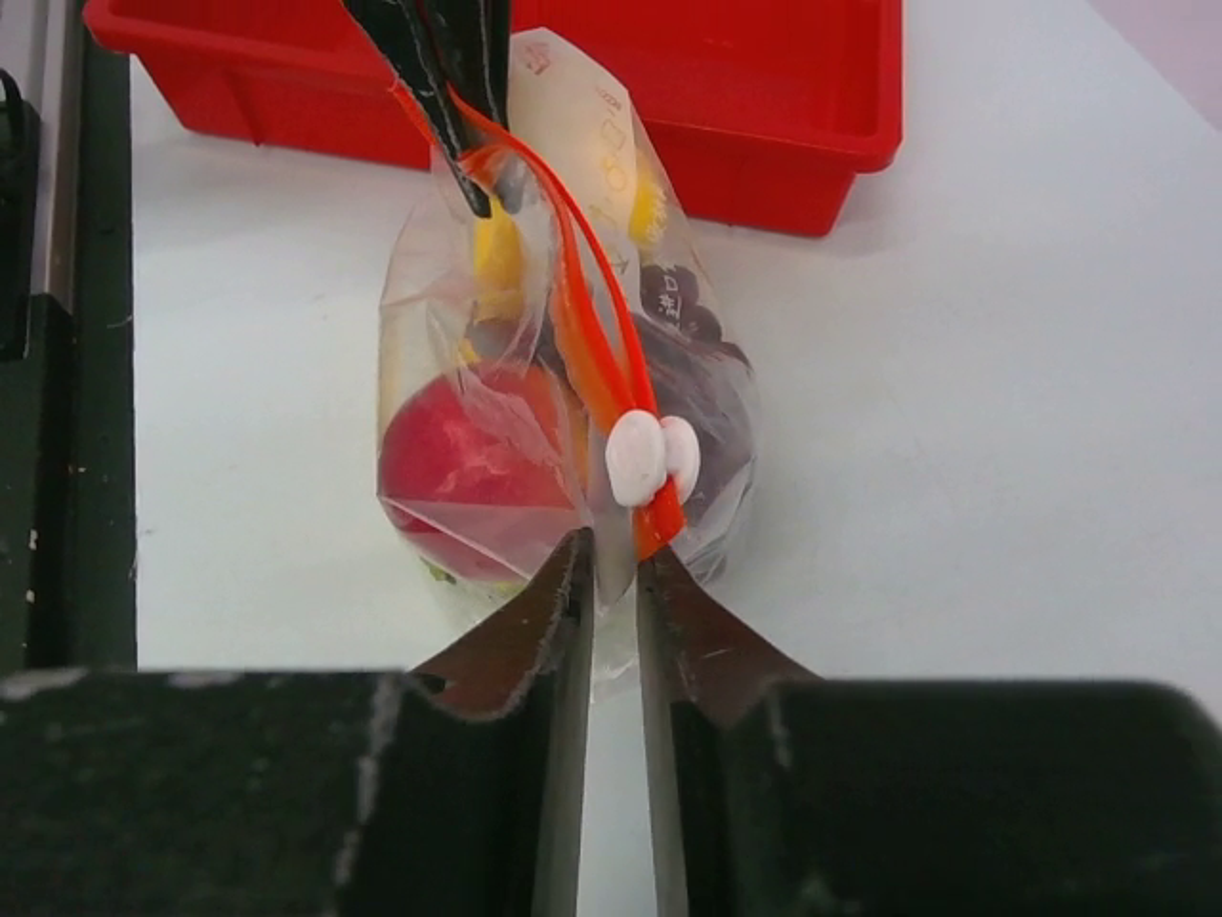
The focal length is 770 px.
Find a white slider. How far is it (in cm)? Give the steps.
Pixel: (646, 449)
Edge pixels: (653, 417), (653, 495)
Apparent span = 495 − 417 = 78 px
Actual span ≈ 1.6 cm
Depth = focal length × actual span / apparent span = 770 × 1.6 / 78 = 15.8 cm
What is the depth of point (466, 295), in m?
0.24
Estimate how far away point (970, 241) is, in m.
0.45
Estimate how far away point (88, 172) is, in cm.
47.3
